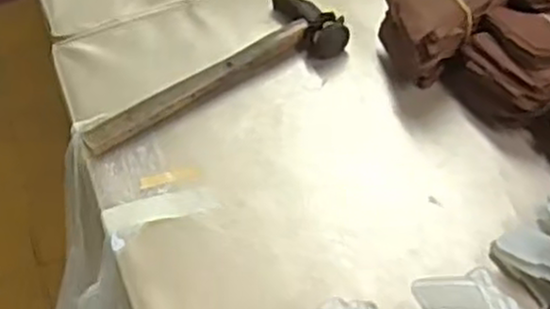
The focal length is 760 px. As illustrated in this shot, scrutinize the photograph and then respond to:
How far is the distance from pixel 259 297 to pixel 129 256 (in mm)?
102

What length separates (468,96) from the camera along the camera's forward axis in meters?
0.63

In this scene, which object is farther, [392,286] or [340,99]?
[340,99]

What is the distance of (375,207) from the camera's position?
0.57 metres

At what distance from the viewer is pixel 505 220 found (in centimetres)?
55.2

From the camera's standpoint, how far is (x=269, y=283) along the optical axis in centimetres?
53.9

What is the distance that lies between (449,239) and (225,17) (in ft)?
0.97

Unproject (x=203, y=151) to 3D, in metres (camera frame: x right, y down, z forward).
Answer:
(-0.058, -0.003, 0.606)

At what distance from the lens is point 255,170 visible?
595mm

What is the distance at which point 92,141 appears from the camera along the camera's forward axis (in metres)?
0.61

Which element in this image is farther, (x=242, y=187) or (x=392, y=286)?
(x=242, y=187)

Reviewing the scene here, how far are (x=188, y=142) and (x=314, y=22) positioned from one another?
157mm

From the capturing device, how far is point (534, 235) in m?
0.51

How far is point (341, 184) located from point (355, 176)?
0.51 inches

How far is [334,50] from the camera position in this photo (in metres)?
0.66

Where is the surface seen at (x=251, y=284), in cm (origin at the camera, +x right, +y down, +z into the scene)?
(-1.7, 9.2, 53.8)

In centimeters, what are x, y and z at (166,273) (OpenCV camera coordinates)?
(-7.9, 8.6, 54.3)

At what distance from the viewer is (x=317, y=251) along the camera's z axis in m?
0.55

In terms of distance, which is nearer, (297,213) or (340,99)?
(297,213)

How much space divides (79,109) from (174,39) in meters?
0.11

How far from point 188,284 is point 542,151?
0.936 ft
